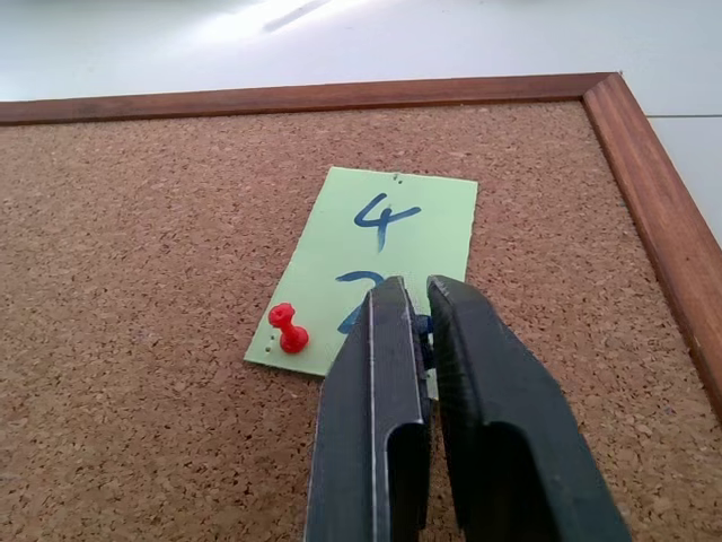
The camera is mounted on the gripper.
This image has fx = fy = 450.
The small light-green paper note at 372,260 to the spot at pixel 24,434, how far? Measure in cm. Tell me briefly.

Around 10.0 centimetres, point to point.

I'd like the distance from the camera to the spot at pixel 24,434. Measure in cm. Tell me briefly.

Roughly 10.7 centimetres.

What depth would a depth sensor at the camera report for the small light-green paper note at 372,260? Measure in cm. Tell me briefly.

13.3 centimetres from the camera.

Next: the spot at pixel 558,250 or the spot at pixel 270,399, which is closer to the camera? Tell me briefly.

the spot at pixel 270,399

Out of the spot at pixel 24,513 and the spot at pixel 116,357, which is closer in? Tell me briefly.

The spot at pixel 24,513 is nearer the lens.

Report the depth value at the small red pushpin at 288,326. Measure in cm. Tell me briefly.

About 10.8 centimetres.

